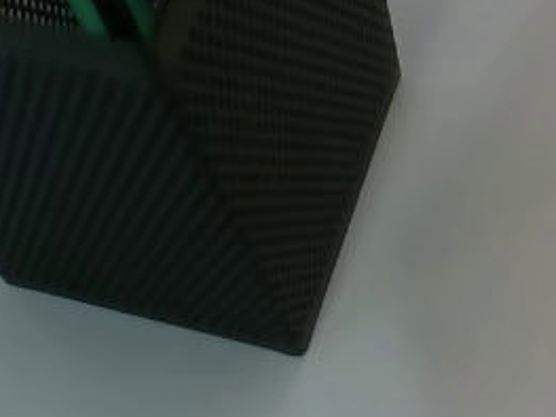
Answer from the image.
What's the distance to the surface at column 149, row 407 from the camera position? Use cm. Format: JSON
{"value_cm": 25.7}
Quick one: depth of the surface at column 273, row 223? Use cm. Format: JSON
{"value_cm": 22.5}
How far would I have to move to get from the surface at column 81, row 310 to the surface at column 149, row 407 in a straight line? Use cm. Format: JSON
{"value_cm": 2.8}
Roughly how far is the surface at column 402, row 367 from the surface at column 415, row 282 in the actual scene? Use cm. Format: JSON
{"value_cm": 1.8}
